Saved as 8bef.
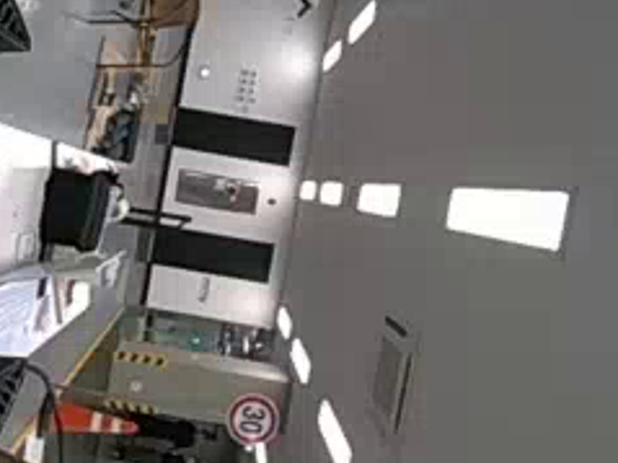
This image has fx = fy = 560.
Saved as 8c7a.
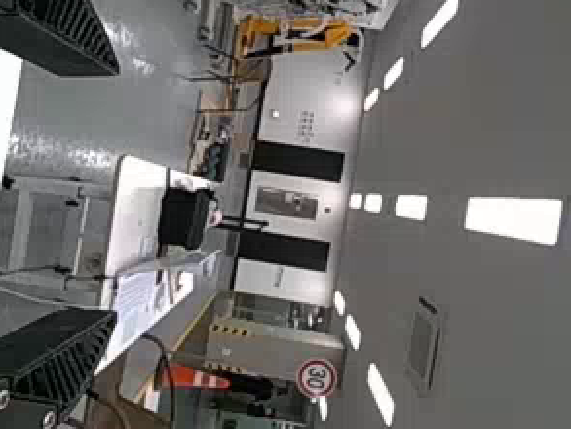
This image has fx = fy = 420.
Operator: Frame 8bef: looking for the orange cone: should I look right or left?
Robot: left
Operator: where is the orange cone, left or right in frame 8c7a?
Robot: left
